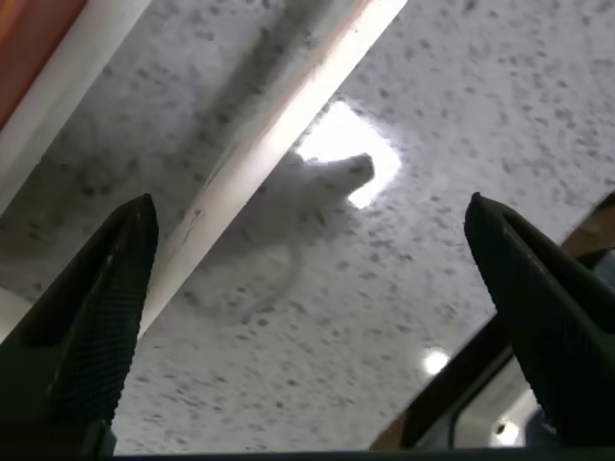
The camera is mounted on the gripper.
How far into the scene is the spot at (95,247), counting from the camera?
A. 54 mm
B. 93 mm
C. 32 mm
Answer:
B. 93 mm
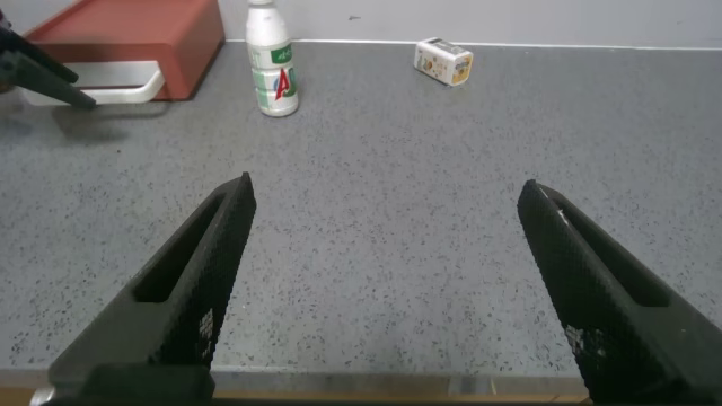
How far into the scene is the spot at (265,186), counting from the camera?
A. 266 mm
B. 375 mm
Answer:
B. 375 mm
